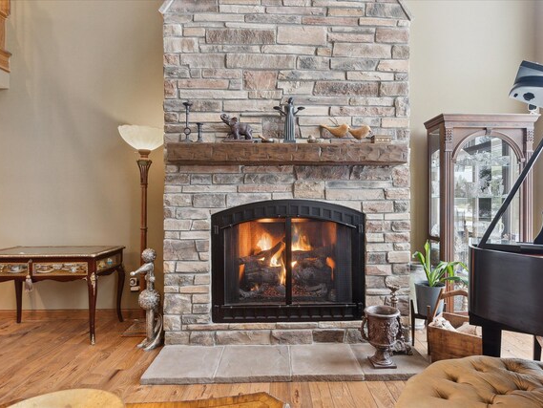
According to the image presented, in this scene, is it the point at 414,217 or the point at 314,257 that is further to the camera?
the point at 414,217

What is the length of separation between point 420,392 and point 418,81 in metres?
3.07

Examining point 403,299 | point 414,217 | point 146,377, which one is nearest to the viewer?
point 146,377

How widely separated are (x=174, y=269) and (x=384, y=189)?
176 cm

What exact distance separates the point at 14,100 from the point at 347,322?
12.1 ft

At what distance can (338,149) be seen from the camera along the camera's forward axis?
2.54 m

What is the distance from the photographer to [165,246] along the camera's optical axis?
2.75 m

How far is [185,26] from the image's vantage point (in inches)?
108

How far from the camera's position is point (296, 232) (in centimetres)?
283

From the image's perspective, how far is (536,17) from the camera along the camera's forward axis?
3.39m

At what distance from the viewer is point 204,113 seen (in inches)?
109

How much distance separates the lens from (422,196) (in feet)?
11.3

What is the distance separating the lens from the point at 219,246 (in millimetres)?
2773

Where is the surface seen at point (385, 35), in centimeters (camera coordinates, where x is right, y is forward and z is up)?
(90, 273, 133)

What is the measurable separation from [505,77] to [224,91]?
281cm

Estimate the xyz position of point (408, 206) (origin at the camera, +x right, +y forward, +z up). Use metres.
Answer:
(1.09, 2.75, -0.02)

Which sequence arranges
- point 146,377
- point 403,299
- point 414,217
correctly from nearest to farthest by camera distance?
point 146,377 < point 403,299 < point 414,217

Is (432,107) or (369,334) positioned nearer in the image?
(369,334)

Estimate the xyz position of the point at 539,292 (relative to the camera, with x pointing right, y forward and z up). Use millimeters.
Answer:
(1089, 1380, -360)

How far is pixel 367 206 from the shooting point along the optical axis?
2.74 metres

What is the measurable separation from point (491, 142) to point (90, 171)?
3750 mm

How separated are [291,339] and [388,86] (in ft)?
6.99
